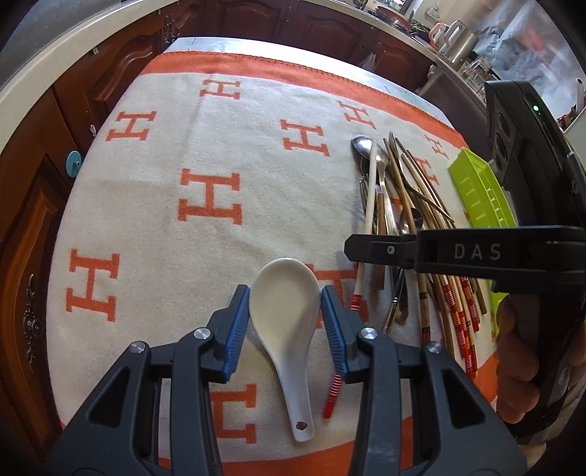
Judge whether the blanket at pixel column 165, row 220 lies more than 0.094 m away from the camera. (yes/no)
yes
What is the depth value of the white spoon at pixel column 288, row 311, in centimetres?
11.5 cm
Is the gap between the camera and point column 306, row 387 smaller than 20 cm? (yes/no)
yes
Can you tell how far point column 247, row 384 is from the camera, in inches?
4.4 in
